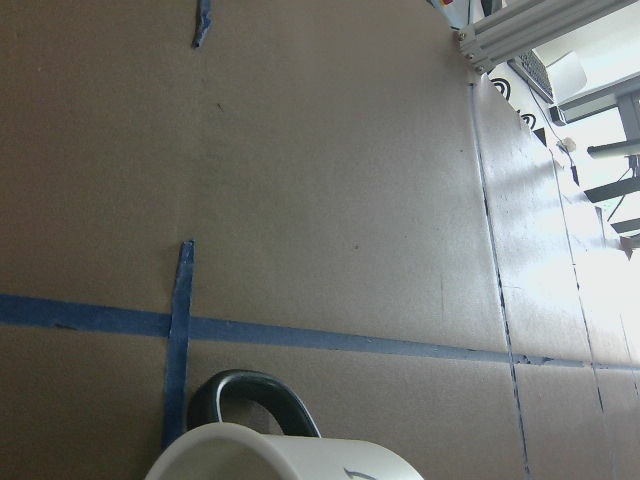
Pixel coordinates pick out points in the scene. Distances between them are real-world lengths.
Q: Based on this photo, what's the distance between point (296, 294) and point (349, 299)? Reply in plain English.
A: About 49 mm apart.
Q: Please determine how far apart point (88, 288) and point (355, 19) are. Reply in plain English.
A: My estimate is 318 mm.
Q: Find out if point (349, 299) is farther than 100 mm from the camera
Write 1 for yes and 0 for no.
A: 1
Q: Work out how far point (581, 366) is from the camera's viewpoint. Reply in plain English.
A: It's roughly 707 mm from the lens.
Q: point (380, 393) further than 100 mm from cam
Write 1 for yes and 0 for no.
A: 1
